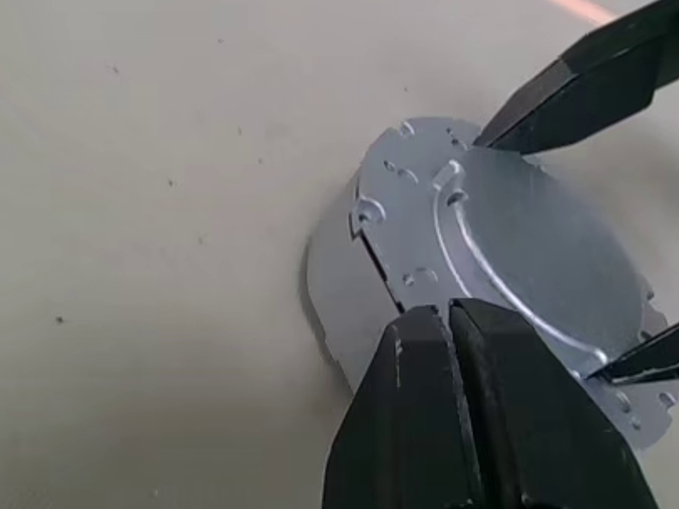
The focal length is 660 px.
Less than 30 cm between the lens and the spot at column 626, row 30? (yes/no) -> Yes.
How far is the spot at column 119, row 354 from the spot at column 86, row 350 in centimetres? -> 0.6
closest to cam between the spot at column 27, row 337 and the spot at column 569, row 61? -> spot at column 27, row 337
